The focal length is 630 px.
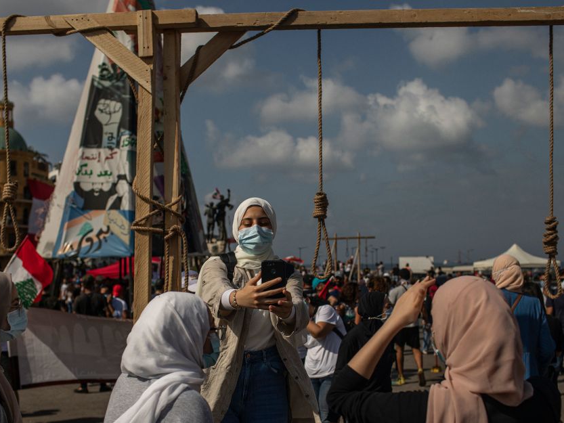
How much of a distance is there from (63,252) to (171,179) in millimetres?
9832

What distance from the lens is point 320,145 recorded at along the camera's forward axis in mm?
4474

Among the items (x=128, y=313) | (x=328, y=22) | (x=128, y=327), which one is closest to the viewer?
(x=328, y=22)

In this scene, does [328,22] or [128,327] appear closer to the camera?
[328,22]

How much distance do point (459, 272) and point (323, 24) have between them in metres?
40.0

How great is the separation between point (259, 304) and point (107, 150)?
1155cm

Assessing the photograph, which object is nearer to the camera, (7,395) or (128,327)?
(7,395)

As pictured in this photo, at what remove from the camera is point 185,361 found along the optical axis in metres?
2.23

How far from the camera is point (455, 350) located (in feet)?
6.75

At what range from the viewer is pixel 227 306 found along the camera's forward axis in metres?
3.15

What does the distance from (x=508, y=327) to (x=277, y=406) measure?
1637 mm

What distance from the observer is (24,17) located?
14.3 ft

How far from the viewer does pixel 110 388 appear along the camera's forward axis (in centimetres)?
1047

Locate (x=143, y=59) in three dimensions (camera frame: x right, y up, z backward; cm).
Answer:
(-96, 104, -431)

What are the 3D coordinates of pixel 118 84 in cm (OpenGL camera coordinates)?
(-368, 286, -1404)

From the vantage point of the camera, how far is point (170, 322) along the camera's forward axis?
223 centimetres

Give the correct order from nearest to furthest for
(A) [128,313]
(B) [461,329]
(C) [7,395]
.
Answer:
(B) [461,329] < (C) [7,395] < (A) [128,313]

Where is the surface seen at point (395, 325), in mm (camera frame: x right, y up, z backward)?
(399, -402, -2199)

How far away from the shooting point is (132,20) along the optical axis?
14.1 feet

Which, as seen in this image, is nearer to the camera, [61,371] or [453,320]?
[453,320]

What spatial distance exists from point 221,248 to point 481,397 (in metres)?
23.4

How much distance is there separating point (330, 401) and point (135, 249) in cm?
226

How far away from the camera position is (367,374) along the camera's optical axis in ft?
7.48
